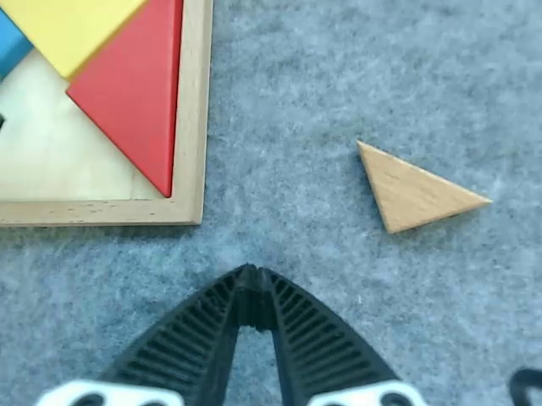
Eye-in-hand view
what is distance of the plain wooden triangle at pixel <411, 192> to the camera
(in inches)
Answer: 5.0 in
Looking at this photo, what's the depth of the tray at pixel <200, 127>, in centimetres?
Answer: 14.9 cm
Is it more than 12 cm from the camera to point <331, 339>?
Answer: No
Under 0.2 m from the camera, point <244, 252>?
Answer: Yes
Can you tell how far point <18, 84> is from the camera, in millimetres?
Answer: 174 mm
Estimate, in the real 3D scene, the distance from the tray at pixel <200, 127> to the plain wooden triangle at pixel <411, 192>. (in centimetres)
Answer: 8.2 cm
